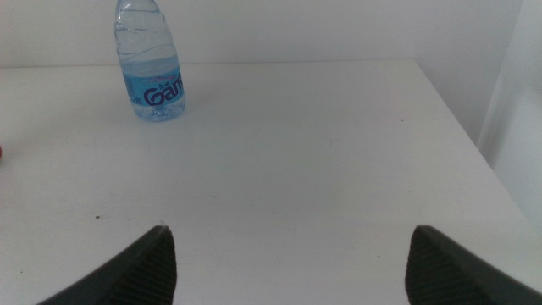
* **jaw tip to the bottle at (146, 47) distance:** 37 centimeters
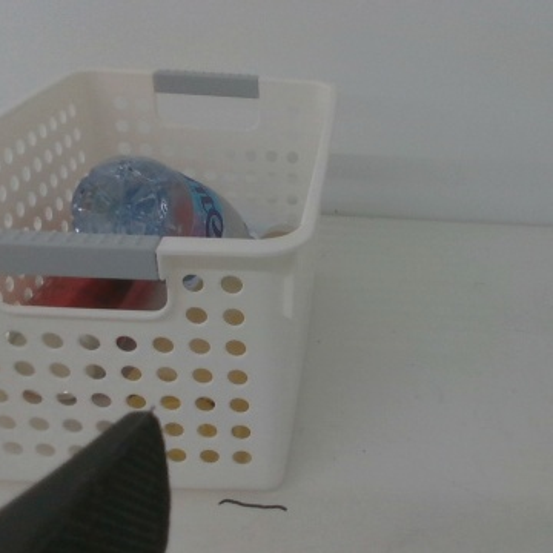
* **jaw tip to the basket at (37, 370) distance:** 21 centimeters
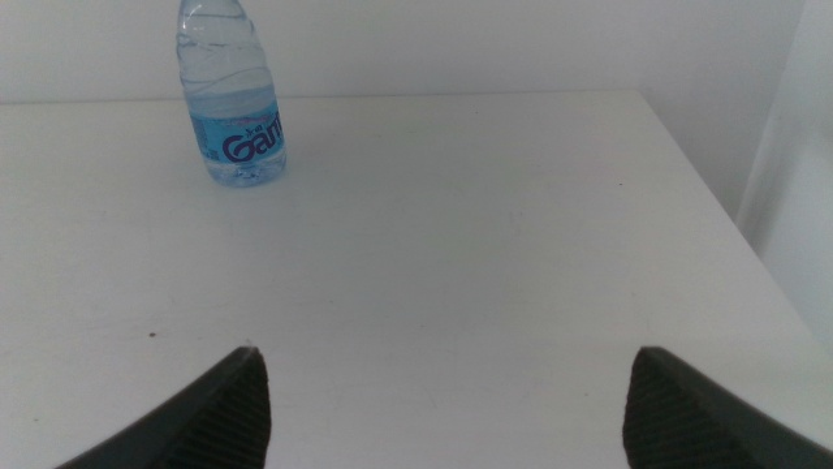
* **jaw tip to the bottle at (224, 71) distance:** 37 centimeters
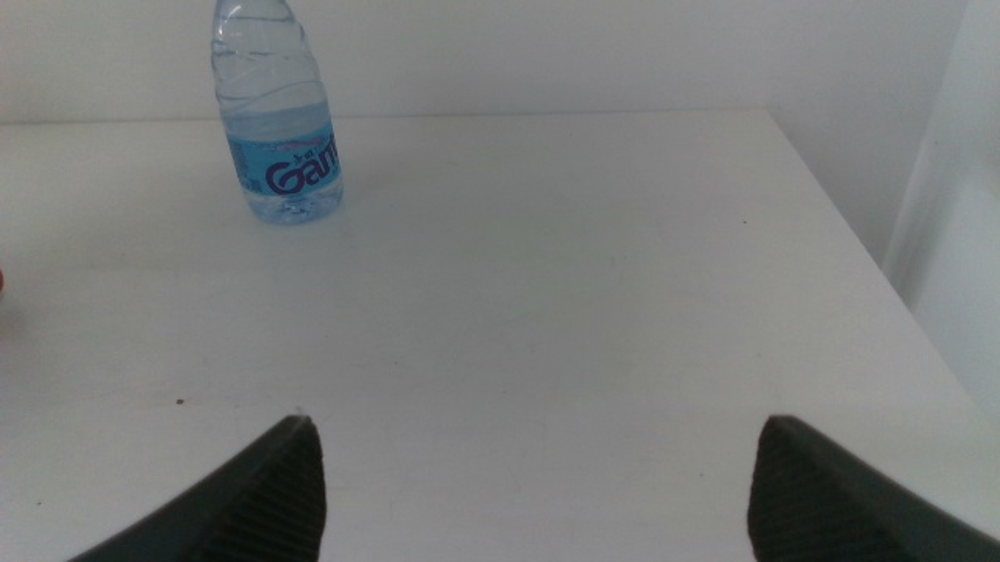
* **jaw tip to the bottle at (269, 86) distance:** 37 centimeters
